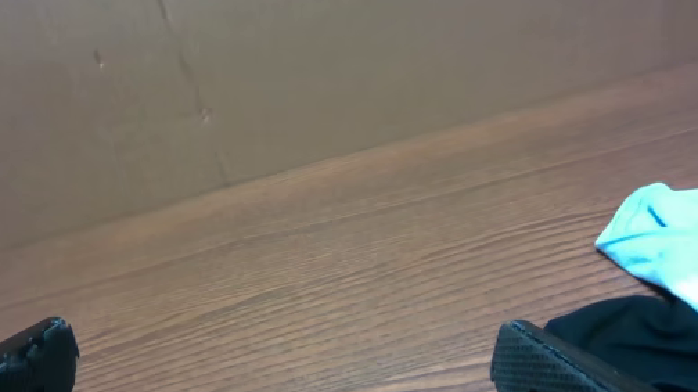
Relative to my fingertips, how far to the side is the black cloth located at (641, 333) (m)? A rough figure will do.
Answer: Right: 0.21 m.
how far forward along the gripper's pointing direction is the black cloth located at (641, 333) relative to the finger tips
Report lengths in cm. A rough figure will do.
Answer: 13 cm.
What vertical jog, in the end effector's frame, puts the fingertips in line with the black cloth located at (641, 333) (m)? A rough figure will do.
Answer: Down: 0.12 m.
